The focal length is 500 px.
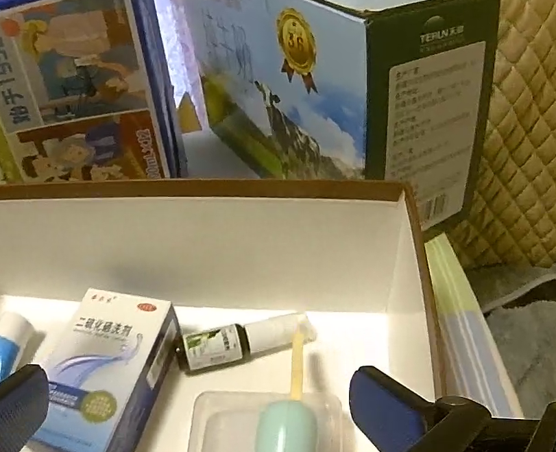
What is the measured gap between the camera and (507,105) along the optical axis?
497mm

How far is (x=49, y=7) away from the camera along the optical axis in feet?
0.99

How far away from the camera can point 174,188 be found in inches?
11.88

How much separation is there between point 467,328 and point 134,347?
0.23 metres

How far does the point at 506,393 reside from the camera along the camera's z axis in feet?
1.01

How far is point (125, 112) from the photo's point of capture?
0.36 meters

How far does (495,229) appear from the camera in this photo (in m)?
0.60

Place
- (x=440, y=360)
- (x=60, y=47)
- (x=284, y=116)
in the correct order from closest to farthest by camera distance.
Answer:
(x=440, y=360), (x=60, y=47), (x=284, y=116)

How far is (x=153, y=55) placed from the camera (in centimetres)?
34.9

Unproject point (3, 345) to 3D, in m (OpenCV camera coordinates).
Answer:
(-0.193, 0.085, 0.319)

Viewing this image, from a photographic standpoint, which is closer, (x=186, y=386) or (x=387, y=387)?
(x=387, y=387)

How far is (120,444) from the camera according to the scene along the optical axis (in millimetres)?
264

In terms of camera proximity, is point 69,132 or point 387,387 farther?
point 69,132

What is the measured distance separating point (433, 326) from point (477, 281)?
1.435ft

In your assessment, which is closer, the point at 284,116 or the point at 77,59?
the point at 77,59

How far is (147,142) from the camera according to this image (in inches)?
15.23

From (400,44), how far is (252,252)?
0.16 m

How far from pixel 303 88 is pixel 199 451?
24.8 centimetres

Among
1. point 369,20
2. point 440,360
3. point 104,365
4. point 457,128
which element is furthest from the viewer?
point 457,128

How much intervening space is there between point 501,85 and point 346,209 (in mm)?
305

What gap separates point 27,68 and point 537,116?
1.695 feet

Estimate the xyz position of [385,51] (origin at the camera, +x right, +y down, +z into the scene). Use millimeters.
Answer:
(64, -99, 278)

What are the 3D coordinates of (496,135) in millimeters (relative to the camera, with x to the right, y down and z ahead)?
(237, -97, 513)
